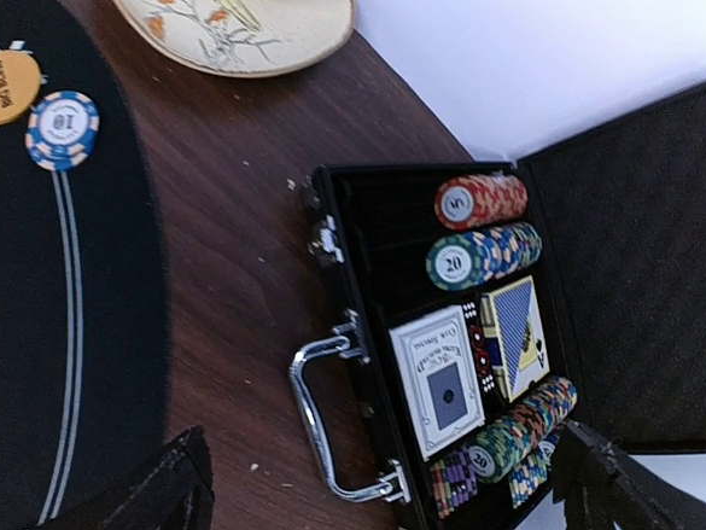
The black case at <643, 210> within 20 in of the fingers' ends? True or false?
true
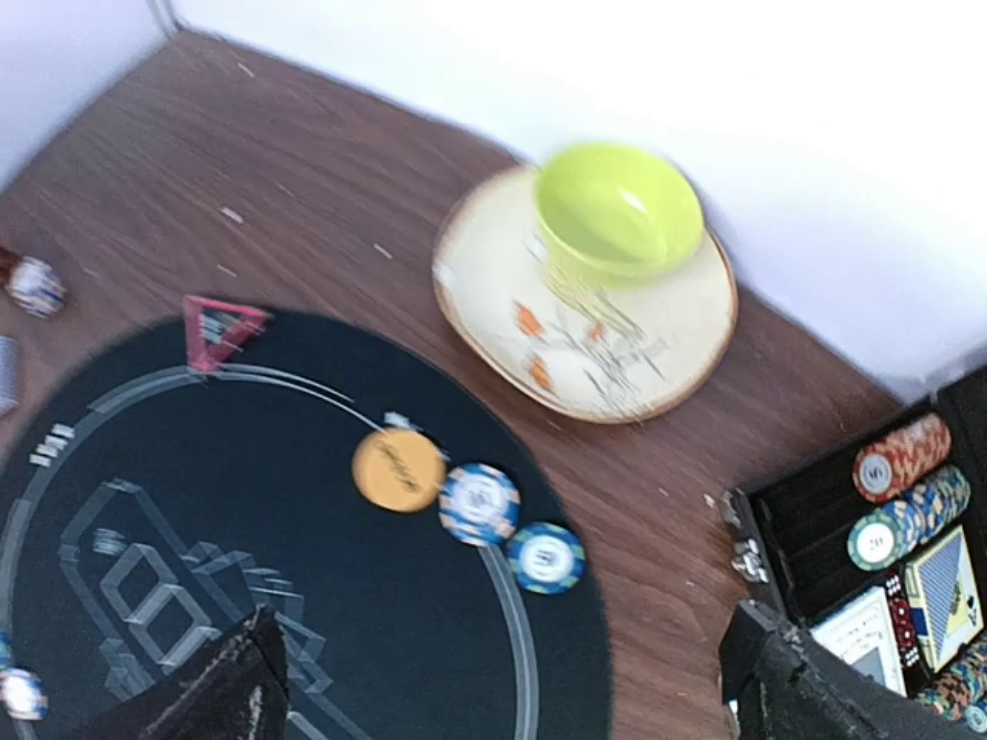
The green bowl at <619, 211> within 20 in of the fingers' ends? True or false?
true
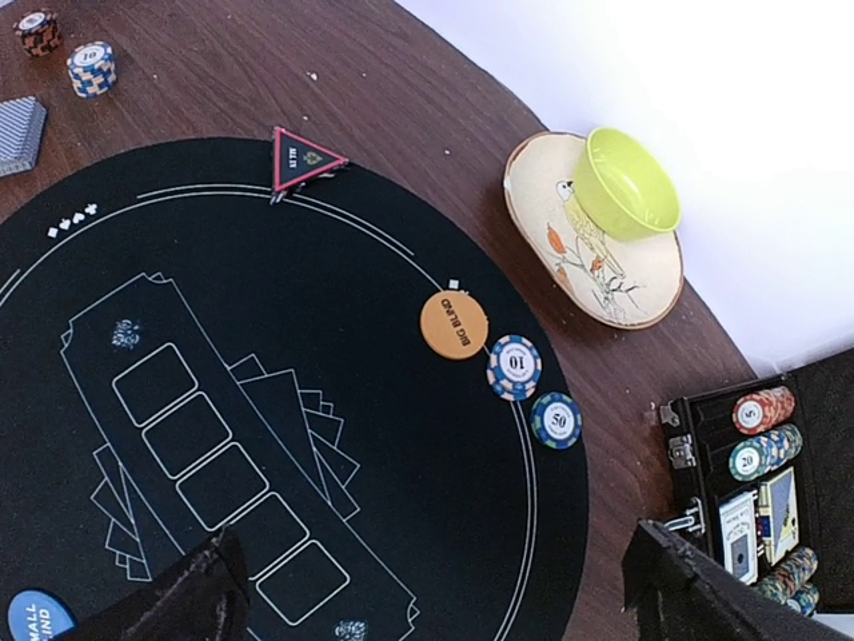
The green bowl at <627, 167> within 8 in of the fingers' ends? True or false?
false
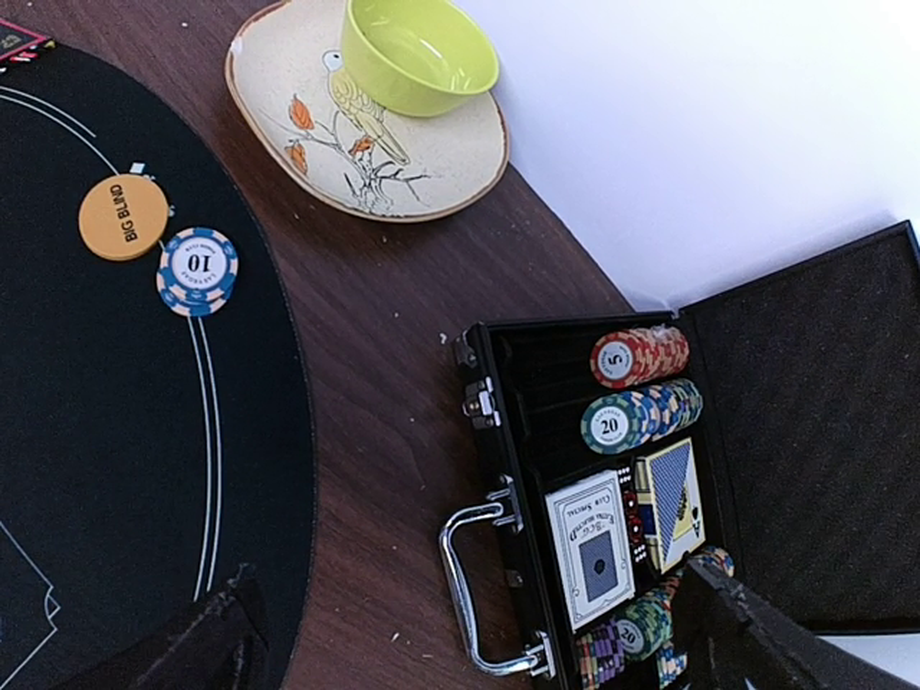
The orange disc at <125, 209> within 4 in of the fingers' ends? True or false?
false
